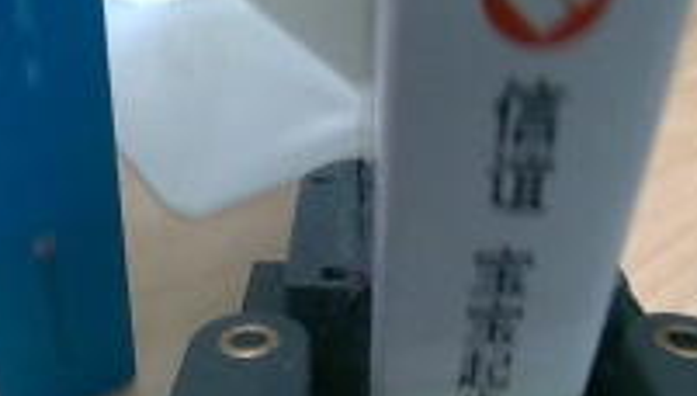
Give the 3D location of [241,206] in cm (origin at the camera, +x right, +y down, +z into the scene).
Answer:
(-3.0, 0.2, 21.3)

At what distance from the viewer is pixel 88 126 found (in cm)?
11.8

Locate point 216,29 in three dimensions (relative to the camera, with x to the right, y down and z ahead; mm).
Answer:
(-50, -64, 283)

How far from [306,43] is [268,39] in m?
0.01

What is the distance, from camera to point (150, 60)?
0.859ft

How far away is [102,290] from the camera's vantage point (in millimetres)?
142

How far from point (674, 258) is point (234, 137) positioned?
0.14 meters

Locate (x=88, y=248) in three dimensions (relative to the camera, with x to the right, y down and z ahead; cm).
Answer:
(-4.6, 0.9, 13.3)

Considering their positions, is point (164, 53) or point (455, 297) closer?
point (455, 297)

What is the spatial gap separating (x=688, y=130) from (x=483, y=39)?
0.26m

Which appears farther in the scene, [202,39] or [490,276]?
[202,39]

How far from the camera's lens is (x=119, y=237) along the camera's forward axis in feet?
0.45

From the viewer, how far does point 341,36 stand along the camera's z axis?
259 mm

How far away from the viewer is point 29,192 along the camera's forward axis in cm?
11.9

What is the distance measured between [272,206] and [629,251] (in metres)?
0.10

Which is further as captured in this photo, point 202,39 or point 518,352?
point 202,39

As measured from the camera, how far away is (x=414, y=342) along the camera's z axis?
0.06 meters

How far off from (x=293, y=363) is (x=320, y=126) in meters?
0.18

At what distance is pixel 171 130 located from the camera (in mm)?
234

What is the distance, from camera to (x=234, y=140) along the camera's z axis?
0.23 metres
